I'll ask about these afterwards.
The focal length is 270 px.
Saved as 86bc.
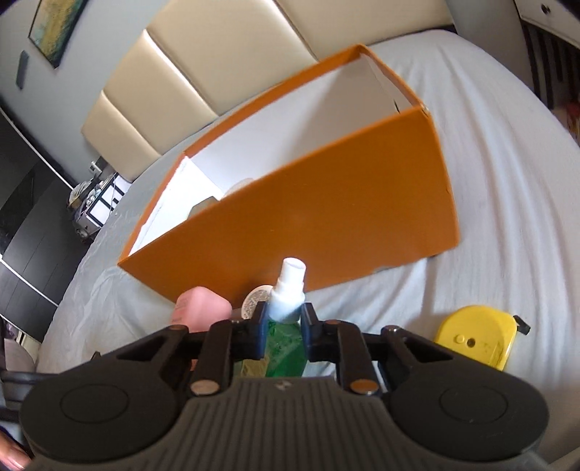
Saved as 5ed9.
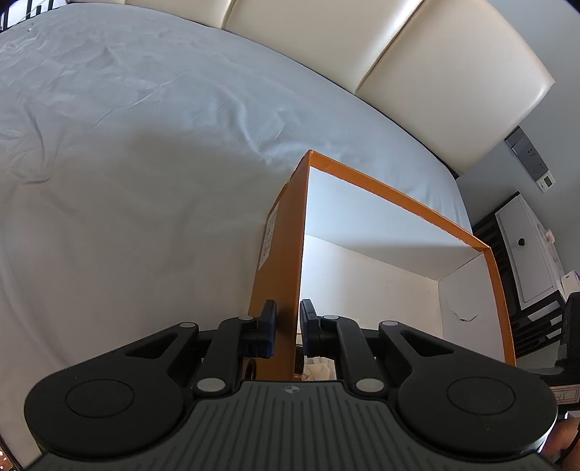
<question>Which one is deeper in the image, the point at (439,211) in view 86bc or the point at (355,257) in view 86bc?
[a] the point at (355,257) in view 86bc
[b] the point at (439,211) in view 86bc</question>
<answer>[a] the point at (355,257) in view 86bc</answer>
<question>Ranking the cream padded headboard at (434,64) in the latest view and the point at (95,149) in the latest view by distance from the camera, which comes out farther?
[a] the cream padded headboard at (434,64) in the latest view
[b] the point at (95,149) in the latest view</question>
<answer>[a] the cream padded headboard at (434,64) in the latest view</answer>
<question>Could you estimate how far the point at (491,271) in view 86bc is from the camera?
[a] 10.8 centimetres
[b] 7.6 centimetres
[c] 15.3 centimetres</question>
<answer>[c] 15.3 centimetres</answer>
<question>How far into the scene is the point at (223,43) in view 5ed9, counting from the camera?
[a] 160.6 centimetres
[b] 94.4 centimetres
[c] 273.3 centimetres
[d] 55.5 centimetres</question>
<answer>[d] 55.5 centimetres</answer>
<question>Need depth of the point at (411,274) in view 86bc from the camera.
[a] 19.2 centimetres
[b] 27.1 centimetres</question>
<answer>[a] 19.2 centimetres</answer>
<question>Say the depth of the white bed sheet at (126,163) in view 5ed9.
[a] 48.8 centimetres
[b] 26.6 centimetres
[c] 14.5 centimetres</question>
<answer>[b] 26.6 centimetres</answer>
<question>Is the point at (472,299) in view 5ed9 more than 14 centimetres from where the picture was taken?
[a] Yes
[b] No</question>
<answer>[a] Yes</answer>
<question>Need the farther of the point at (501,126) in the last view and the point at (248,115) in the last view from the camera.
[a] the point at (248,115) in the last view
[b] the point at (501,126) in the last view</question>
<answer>[b] the point at (501,126) in the last view</answer>
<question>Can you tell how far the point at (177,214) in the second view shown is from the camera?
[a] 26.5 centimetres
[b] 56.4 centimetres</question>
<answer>[a] 26.5 centimetres</answer>
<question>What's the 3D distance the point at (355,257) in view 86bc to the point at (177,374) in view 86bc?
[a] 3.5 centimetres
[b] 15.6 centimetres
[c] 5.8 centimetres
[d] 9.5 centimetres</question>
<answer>[b] 15.6 centimetres</answer>
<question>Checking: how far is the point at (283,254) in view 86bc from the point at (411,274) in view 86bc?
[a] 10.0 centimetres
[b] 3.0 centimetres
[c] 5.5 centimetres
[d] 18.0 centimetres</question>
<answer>[a] 10.0 centimetres</answer>
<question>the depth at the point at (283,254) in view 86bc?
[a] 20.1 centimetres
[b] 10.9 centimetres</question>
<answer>[a] 20.1 centimetres</answer>
